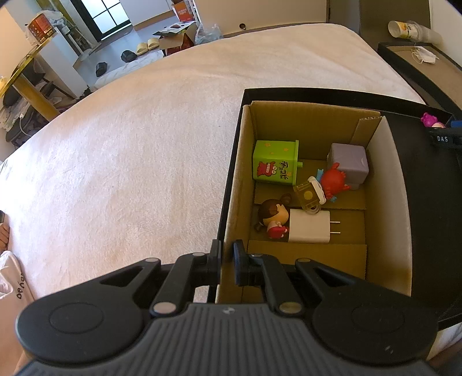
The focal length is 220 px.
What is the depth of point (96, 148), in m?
0.396
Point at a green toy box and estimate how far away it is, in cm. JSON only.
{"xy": [276, 163], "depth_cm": 22.0}
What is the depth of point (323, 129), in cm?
21.0
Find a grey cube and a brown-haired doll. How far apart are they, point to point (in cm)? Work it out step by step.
Grey cube: pixel (352, 158), depth ≈ 20.7 cm
Brown-haired doll: pixel (273, 214), depth ≈ 21.7 cm
Offset in the image plane ≈ 10.8 cm
Depth offset = 21.7 − 20.7 = 1.0 cm
Distance = √(offset in the image plane² + depth offset²) = √(10.8² + 1.0²) = 10.8 cm
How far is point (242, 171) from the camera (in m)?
0.180
